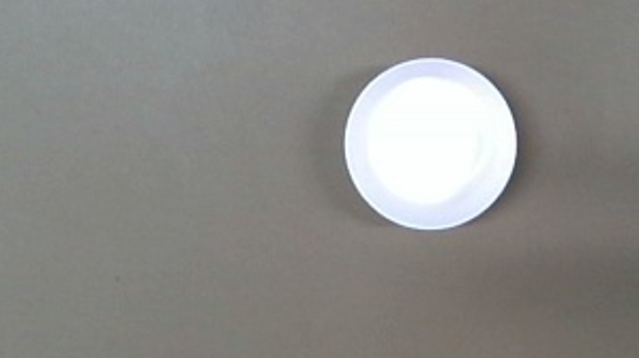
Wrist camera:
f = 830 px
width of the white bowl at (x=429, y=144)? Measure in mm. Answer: I'd say 125 mm.
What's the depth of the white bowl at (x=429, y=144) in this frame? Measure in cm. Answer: The camera is 61.7 cm from the white bowl at (x=429, y=144).
